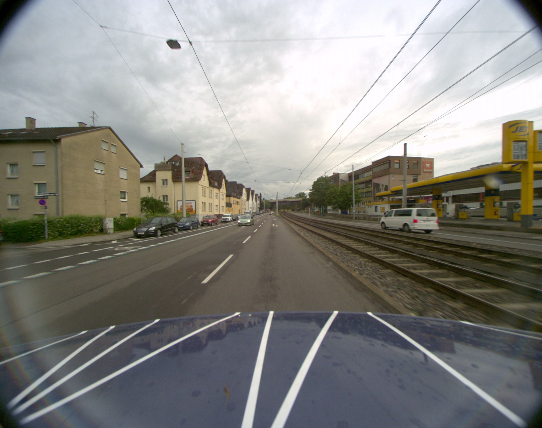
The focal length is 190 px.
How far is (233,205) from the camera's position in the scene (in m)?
64.1

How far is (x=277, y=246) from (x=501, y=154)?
18.8m

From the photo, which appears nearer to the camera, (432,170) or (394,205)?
(394,205)

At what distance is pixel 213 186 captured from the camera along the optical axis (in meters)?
46.0

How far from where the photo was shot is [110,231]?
16793mm

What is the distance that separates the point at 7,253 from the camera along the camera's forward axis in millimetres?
9951

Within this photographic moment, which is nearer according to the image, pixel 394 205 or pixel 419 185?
pixel 419 185

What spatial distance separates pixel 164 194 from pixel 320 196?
166ft

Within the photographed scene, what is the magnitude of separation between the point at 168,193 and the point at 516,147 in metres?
45.0

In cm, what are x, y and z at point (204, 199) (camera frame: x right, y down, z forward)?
(-1429, -361, 4048)

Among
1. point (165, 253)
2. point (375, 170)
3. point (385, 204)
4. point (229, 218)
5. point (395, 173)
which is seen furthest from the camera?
point (375, 170)

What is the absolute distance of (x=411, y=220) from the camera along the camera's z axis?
1439 centimetres

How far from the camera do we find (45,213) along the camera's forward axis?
16561 millimetres

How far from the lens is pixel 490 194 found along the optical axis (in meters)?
21.4

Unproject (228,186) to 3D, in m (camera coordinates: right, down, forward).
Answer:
(-15.15, -10.22, 66.41)

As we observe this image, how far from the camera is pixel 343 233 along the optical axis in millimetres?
14878

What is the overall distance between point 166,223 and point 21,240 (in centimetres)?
831

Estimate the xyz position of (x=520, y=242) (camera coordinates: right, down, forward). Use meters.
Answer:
(14.22, 1.54, 10.91)

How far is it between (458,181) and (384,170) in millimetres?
34943

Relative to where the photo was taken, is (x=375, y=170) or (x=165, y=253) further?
(x=375, y=170)

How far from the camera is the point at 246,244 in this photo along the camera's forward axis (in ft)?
34.6

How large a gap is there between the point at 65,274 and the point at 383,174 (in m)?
62.7

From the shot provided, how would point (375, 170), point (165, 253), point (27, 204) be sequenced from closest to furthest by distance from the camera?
point (165, 253) < point (27, 204) < point (375, 170)
